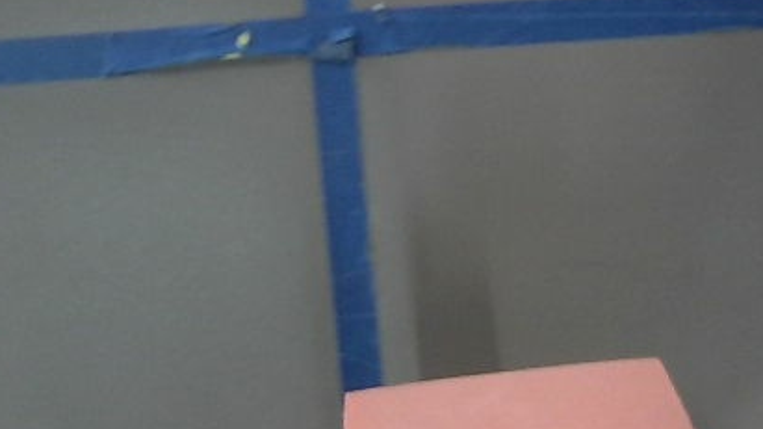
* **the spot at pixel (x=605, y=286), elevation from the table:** 0.0 inches
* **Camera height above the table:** 7.8 inches
